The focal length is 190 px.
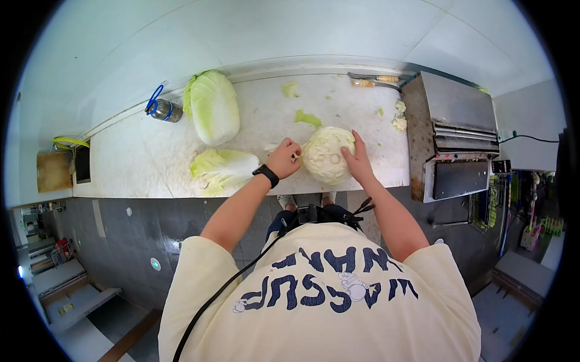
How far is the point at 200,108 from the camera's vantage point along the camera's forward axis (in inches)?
19.50

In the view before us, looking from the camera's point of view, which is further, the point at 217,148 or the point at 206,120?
the point at 217,148

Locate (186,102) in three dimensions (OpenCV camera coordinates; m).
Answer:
(-0.339, -0.244, 0.518)

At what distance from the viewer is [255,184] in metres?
0.449

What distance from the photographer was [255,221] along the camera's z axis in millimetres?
1515

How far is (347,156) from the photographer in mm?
495

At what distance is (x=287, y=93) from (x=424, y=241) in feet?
1.974

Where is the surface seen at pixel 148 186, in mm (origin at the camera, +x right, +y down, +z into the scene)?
(-651, 49, 683)

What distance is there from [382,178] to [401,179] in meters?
0.090

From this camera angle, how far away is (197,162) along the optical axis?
610 millimetres

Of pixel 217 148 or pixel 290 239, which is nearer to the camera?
pixel 290 239

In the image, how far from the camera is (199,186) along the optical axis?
0.664 metres

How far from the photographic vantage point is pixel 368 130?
0.603 meters

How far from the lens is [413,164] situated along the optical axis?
22.19 inches

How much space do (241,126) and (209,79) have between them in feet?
0.669

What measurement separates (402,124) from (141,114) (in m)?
1.148

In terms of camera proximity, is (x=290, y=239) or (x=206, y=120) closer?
(x=290, y=239)

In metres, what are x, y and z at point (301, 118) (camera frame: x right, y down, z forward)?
(0.042, -0.195, 0.605)

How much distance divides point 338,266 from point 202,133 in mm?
508

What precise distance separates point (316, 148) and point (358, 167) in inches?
5.20

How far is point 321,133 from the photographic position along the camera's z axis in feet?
1.761
